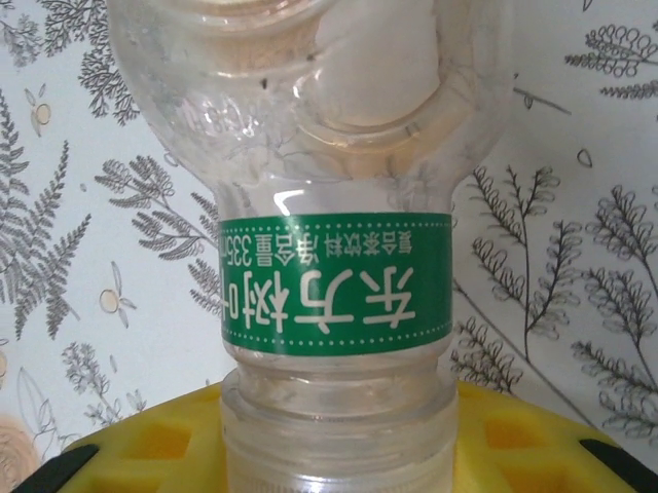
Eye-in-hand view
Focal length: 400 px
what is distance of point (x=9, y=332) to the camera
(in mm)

156 mm

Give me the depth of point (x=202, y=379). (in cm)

12 cm

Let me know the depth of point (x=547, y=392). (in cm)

9 cm

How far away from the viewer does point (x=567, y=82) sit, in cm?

9 cm

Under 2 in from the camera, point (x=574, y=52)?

no

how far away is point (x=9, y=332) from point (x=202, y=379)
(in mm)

92 mm

